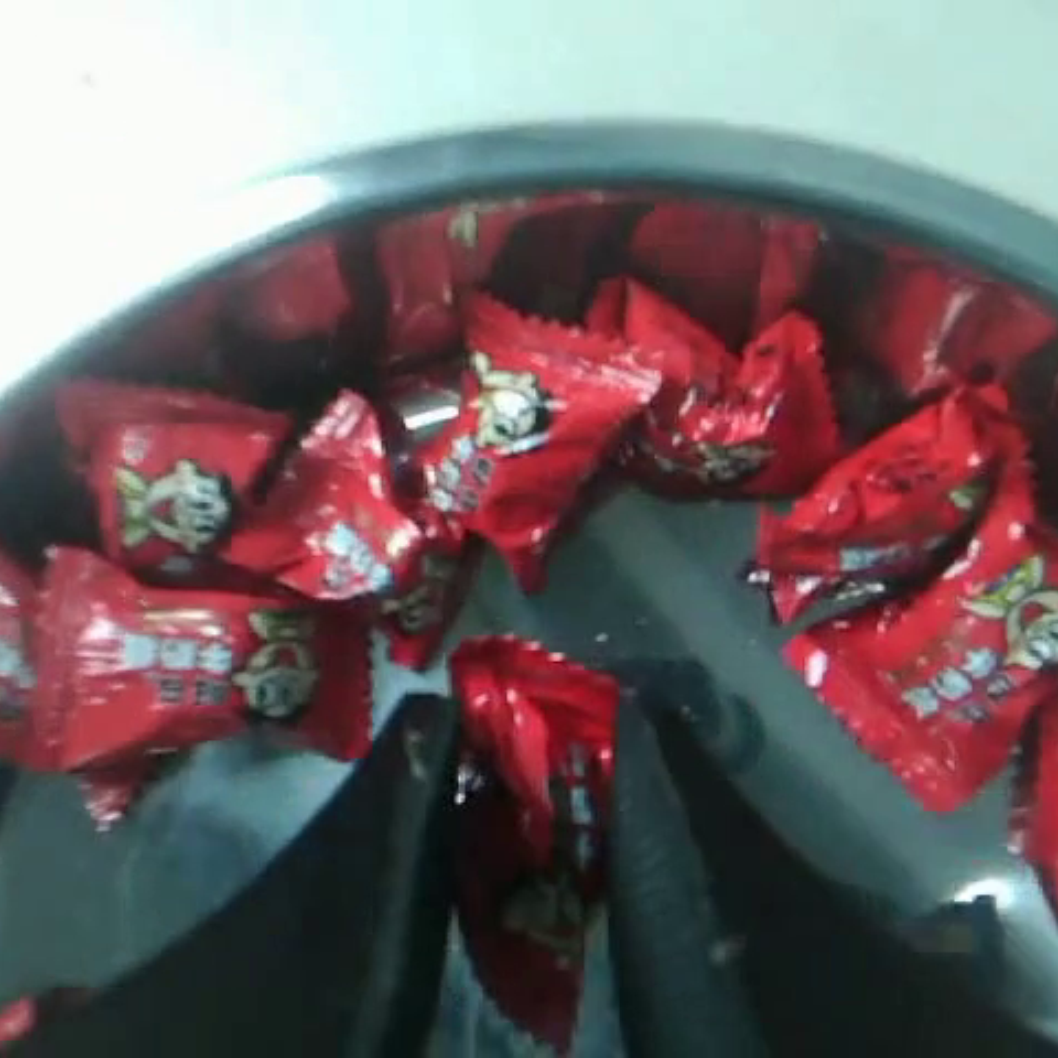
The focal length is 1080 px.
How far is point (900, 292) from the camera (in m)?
0.136
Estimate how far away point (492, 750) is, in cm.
10.1
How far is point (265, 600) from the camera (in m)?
0.147
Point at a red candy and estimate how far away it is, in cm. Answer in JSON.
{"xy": [541, 715], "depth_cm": 10.8}
